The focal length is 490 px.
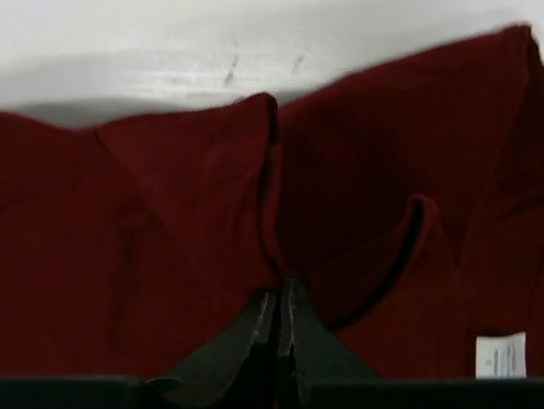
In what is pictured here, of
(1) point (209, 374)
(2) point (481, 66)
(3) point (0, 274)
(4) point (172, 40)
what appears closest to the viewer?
(1) point (209, 374)

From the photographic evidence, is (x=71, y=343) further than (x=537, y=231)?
Yes

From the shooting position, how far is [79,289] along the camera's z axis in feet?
1.179

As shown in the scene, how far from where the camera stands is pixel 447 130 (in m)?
0.269

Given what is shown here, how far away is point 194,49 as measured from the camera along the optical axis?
0.310 meters

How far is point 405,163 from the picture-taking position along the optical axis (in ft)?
0.915

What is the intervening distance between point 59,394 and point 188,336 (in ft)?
1.078

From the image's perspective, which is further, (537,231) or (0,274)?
(0,274)

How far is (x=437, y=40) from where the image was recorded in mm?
265

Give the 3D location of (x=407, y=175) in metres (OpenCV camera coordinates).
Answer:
(0.078, -0.017, 0.280)

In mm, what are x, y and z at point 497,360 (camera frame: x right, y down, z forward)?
(140, 97, 293)

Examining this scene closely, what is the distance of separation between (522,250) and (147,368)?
10.31 inches

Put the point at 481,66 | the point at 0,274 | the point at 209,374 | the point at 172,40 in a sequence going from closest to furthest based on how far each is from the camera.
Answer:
the point at 209,374
the point at 481,66
the point at 172,40
the point at 0,274

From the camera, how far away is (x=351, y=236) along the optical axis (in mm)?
297

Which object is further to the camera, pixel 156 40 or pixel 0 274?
pixel 0 274

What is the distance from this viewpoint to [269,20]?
0.292m

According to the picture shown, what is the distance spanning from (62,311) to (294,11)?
0.861ft

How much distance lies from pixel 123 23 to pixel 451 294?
26.4 cm

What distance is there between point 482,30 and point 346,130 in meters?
0.089

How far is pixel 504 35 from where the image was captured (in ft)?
0.830

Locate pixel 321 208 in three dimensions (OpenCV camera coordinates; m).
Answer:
(0.030, 0.003, 0.296)

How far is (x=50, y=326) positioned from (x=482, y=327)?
302 mm

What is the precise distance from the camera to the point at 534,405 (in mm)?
31
